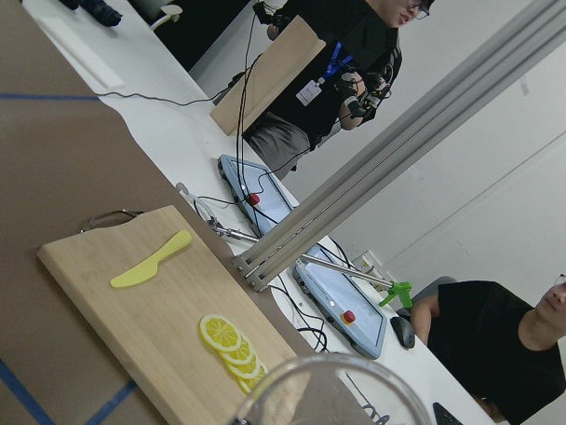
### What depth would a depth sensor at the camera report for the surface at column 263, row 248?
676 millimeters.

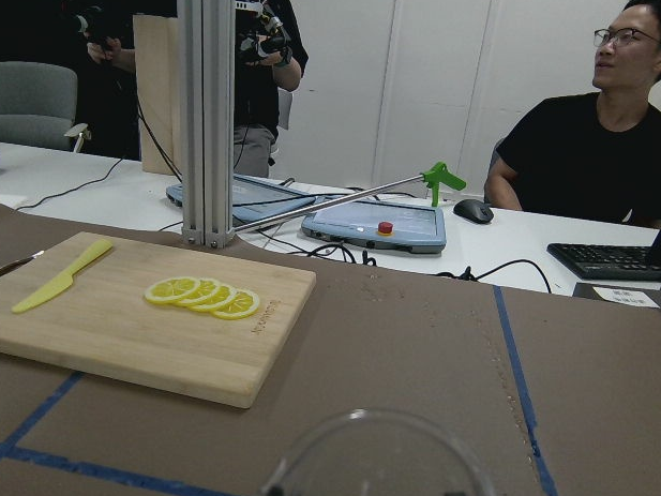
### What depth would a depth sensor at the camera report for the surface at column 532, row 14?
2209 millimeters.

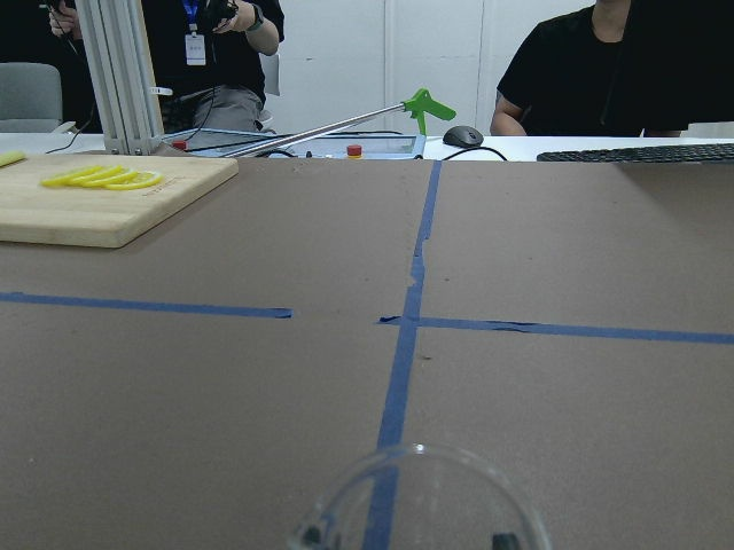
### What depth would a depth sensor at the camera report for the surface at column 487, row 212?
490 millimeters.

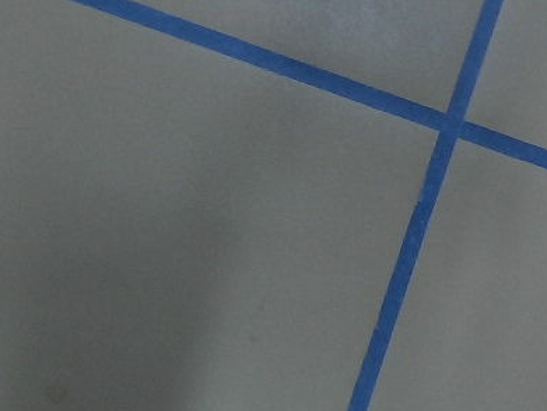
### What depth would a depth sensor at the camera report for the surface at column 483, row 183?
340 millimeters.

